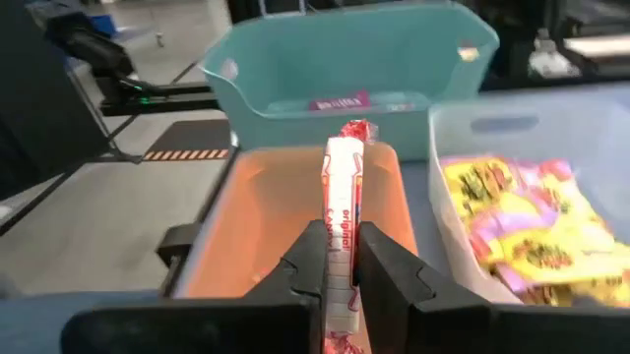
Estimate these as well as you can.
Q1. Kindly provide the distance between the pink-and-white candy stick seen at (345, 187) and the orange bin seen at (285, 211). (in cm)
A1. 19.0 centimetres

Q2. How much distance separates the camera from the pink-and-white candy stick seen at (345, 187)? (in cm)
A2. 10.4 centimetres

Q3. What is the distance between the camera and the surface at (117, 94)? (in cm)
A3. 50.4 centimetres

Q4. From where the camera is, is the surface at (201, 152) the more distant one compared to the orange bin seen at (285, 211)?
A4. yes

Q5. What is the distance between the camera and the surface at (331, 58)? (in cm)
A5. 42.3 centimetres

